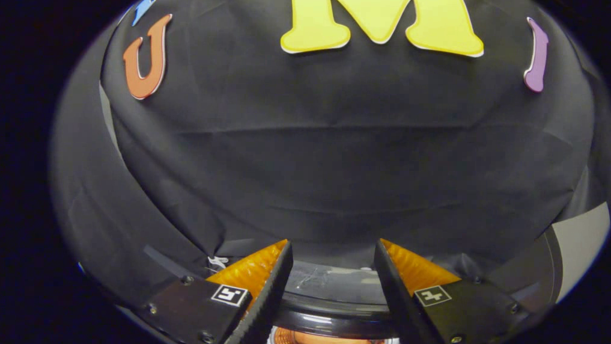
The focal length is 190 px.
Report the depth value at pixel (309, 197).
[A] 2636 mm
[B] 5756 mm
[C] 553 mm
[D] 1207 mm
[C]
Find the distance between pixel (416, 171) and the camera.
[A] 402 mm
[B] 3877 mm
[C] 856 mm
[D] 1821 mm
[A]
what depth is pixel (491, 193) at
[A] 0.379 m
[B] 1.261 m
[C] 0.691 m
[A]
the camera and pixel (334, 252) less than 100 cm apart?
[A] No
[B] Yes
[B]
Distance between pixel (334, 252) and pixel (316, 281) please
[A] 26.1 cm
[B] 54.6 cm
[B]
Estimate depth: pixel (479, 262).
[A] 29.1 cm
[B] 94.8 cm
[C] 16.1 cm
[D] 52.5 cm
[D]
